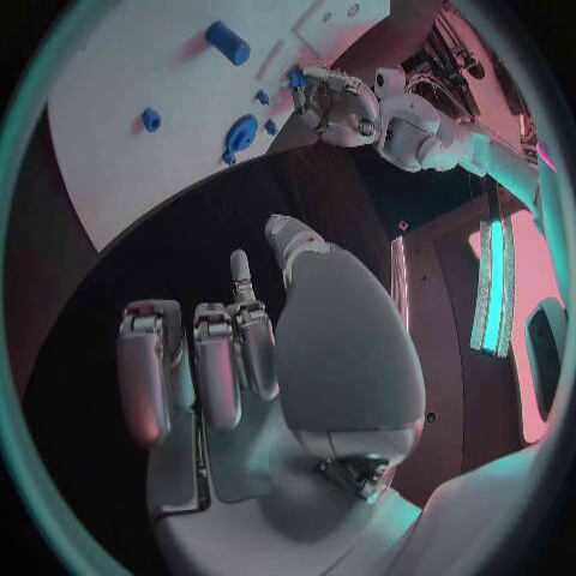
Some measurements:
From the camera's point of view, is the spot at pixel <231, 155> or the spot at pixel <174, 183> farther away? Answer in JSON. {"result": "spot at pixel <231, 155>"}
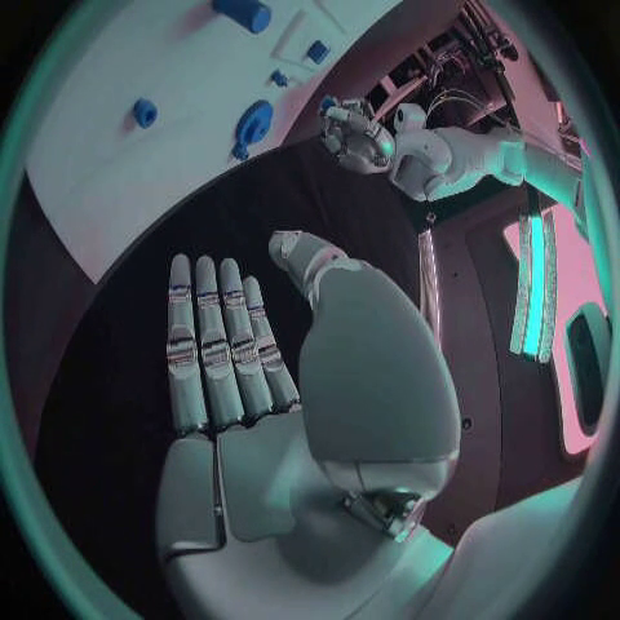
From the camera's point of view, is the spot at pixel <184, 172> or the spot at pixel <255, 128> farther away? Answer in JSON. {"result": "spot at pixel <255, 128>"}
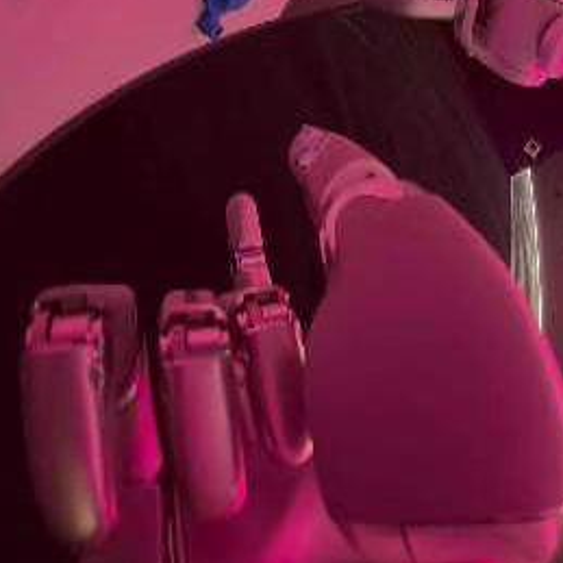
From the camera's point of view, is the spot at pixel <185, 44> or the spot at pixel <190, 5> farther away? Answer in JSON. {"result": "spot at pixel <185, 44>"}
